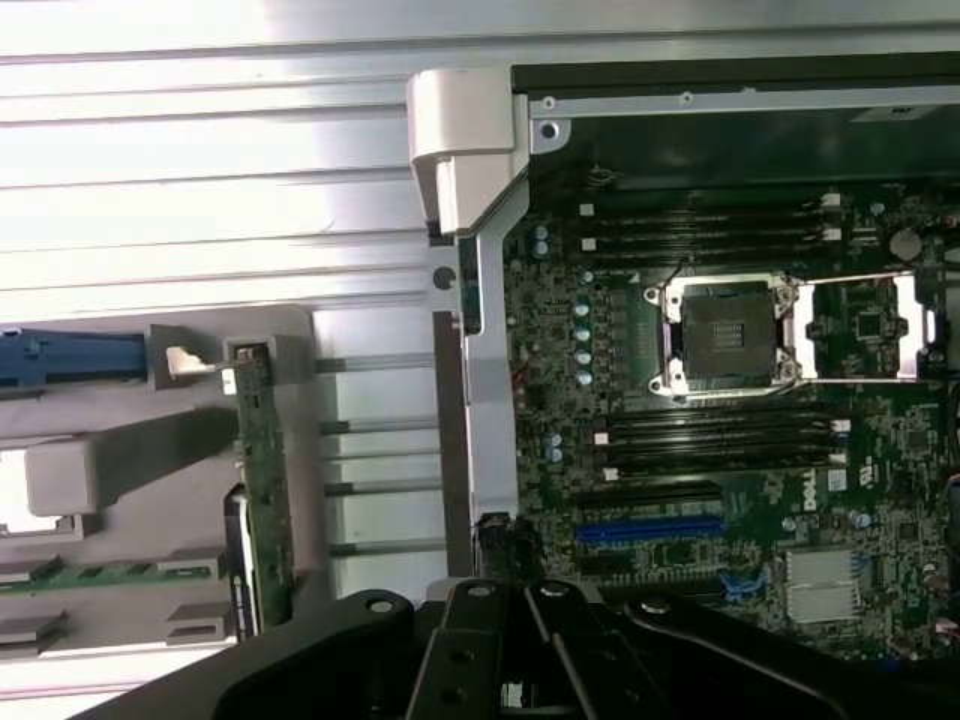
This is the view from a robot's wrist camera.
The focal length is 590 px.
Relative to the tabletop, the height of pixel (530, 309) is 1.7 centimeters.
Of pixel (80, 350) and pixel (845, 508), pixel (845, 508) is lower.
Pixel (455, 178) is 16.4 centimeters above the tabletop.
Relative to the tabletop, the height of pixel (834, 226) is 2.6 centimeters.
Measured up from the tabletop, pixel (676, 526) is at 1.9 centimeters.
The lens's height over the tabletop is 37.7 centimeters.
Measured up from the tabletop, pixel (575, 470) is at 1.7 centimeters.
